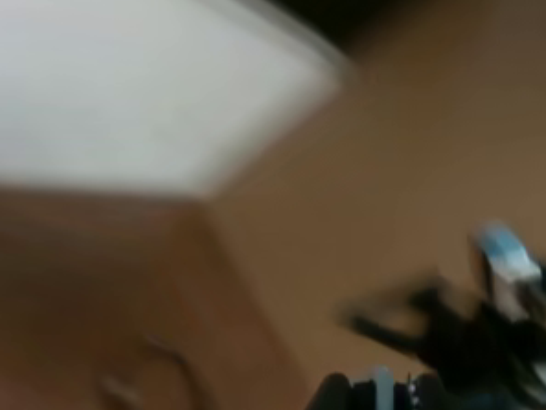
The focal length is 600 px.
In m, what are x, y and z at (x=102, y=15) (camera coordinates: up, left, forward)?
(0.196, 0.172, 0.653)

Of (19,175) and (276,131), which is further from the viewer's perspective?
(276,131)

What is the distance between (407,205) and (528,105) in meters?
0.256

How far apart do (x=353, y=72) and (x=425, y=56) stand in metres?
0.130

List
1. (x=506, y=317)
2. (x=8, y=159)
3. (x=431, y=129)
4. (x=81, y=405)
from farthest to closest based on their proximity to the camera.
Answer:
(x=431, y=129)
(x=8, y=159)
(x=81, y=405)
(x=506, y=317)

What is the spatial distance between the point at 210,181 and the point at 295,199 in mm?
180

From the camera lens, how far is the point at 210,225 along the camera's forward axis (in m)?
1.160

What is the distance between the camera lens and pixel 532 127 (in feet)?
2.928

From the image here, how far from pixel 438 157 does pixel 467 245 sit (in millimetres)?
154

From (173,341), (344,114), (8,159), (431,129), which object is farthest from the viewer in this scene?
(344,114)

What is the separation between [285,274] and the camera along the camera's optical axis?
3.602 ft

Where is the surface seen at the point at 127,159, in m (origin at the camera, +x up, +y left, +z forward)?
(0.069, 0.209, 0.941)

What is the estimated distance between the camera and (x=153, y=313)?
2.917 feet

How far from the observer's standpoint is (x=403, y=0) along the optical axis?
0.992 metres

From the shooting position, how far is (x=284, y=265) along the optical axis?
1.100 m

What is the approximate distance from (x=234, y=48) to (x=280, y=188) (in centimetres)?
33.9

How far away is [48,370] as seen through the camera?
0.706 m

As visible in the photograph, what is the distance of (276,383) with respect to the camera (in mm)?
1004

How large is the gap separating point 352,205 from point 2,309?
1.800ft

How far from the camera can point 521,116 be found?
2.954 ft

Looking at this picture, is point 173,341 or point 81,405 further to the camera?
point 173,341

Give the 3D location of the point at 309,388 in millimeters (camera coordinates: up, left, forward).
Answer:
(-327, -69, 1073)
